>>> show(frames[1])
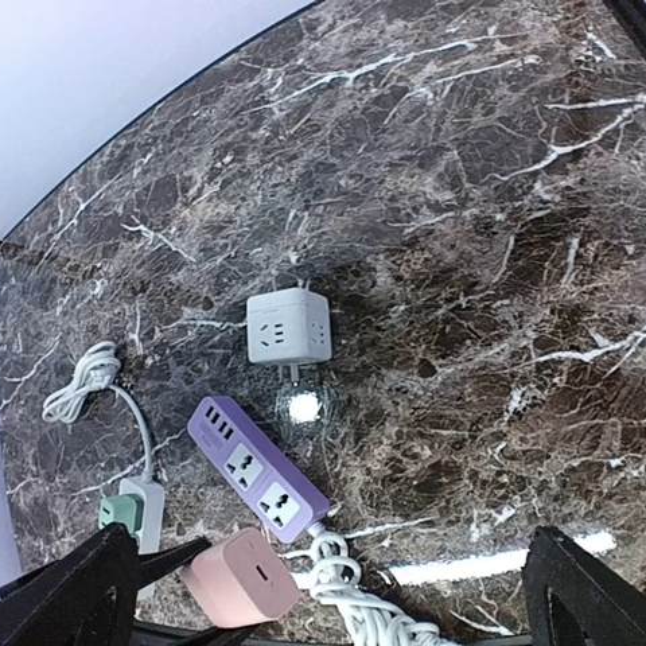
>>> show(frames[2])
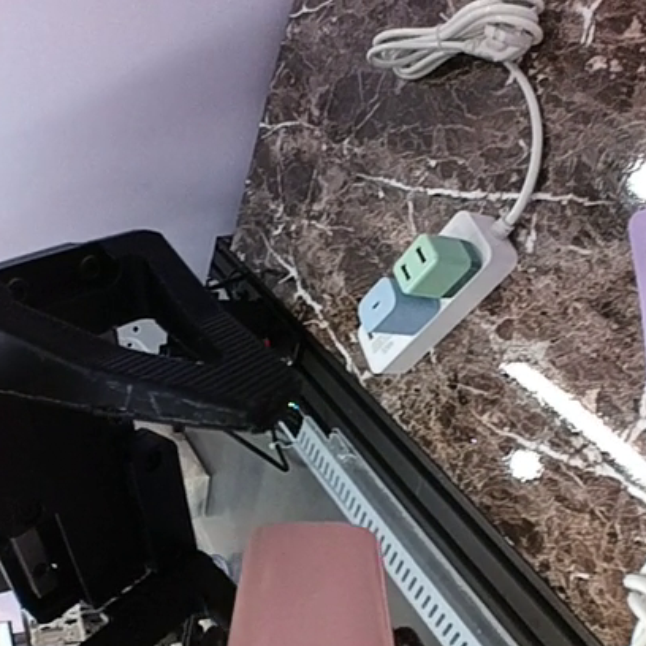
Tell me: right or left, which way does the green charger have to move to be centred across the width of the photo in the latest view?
left
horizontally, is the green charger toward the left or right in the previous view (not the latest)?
left
